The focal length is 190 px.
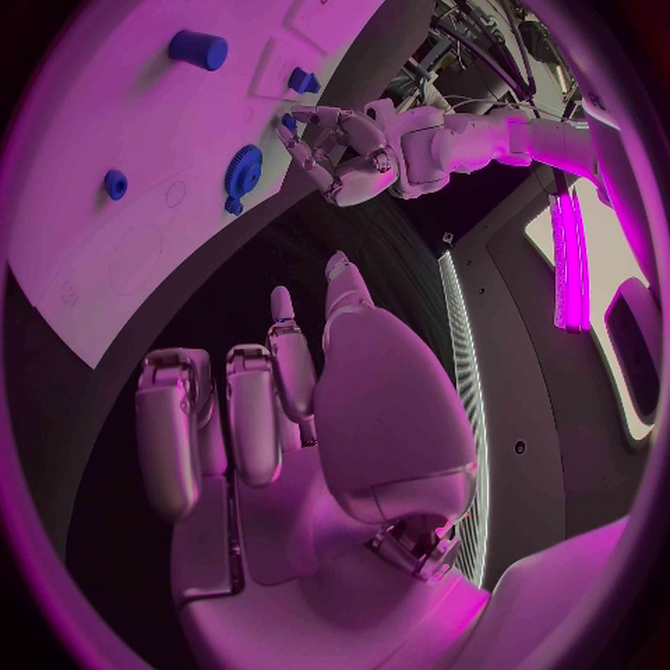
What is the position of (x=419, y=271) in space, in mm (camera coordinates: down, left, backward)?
(-570, -1010, -1932)

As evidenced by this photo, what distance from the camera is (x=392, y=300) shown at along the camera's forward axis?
134.4 centimetres

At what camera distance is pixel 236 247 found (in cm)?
36.2

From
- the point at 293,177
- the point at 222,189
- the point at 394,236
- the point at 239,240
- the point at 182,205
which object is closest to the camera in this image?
the point at 182,205

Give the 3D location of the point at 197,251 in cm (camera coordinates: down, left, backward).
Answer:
(-10.1, 20.4, -23.4)

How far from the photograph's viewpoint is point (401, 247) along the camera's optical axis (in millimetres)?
1778

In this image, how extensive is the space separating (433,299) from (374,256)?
1106mm

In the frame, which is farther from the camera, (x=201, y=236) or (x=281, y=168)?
(x=281, y=168)

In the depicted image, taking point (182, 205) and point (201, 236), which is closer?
point (182, 205)

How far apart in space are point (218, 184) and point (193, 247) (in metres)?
0.073

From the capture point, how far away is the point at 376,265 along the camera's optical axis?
1.325 meters

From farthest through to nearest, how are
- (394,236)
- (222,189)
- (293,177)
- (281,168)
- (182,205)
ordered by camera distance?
(394,236)
(293,177)
(281,168)
(222,189)
(182,205)

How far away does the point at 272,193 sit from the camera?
1.047ft

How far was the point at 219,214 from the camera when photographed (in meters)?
0.207

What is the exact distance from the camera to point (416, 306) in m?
1.611

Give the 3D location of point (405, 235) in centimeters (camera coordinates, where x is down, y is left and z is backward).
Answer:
(-94.9, -89.9, -201.0)

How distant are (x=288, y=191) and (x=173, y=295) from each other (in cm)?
37.8

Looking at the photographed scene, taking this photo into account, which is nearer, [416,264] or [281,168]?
[281,168]

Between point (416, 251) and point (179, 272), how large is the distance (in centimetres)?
240.7

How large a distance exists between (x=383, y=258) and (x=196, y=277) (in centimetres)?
139.0

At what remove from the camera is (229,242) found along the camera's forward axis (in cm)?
31.6

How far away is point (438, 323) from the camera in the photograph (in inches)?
74.93

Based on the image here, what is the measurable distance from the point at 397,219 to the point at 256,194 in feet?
7.097
